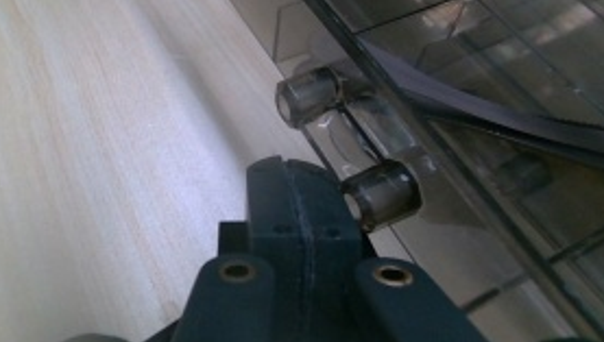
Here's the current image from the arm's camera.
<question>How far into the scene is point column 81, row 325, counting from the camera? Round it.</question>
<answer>Around 12 centimetres.</answer>
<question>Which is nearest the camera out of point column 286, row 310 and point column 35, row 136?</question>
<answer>Point column 286, row 310.</answer>
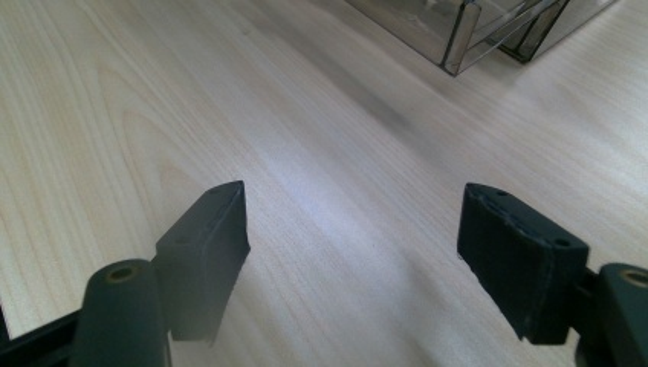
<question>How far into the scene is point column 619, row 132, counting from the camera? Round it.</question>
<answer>Around 16 centimetres.</answer>
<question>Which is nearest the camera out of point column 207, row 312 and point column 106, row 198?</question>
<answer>Point column 207, row 312.</answer>
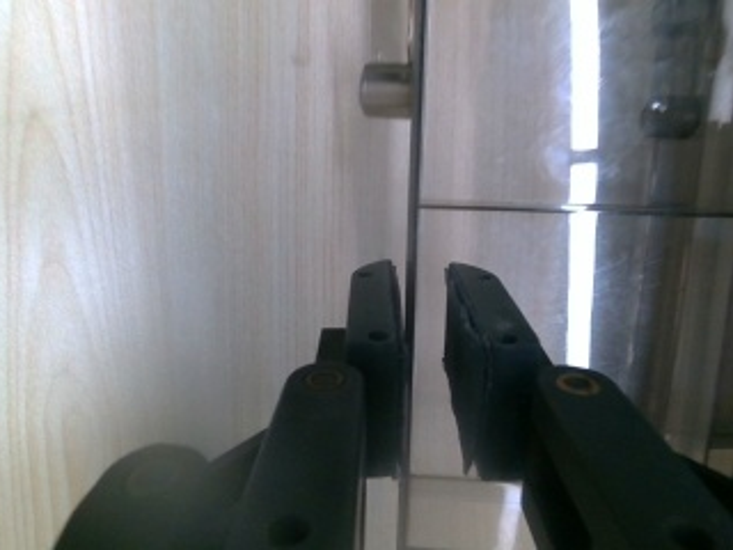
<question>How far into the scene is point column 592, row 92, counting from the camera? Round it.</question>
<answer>Around 14 centimetres.</answer>
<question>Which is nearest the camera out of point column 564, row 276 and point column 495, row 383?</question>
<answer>Point column 495, row 383.</answer>
